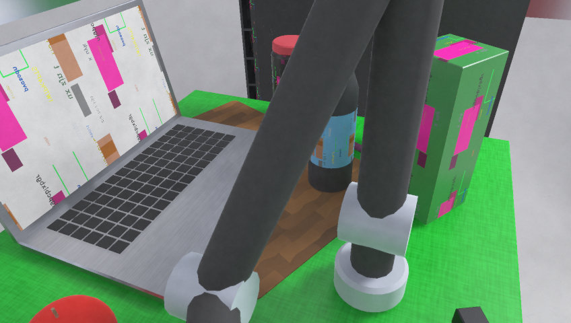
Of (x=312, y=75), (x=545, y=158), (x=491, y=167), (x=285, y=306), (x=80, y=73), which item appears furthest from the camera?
(x=545, y=158)

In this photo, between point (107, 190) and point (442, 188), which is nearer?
point (442, 188)

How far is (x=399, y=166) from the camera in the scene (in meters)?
0.308

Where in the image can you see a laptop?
(108,153)

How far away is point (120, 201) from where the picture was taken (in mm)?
512

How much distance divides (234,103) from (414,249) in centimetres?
44.4

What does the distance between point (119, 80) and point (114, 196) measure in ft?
0.556

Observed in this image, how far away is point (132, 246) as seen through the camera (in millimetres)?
448

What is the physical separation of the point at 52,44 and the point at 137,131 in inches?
6.64

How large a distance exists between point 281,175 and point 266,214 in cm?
3.2

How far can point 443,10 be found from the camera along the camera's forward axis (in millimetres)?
848

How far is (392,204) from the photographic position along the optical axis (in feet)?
1.076

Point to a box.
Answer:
(453,122)

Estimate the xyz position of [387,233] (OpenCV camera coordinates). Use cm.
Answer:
(8.5, 6.0, 33.3)

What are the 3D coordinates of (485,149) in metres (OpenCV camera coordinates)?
(0.305, -0.019, 0.612)

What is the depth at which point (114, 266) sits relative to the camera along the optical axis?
425mm

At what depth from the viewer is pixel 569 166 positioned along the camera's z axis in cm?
205.0

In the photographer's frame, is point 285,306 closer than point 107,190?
Yes

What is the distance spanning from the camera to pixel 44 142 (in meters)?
0.479
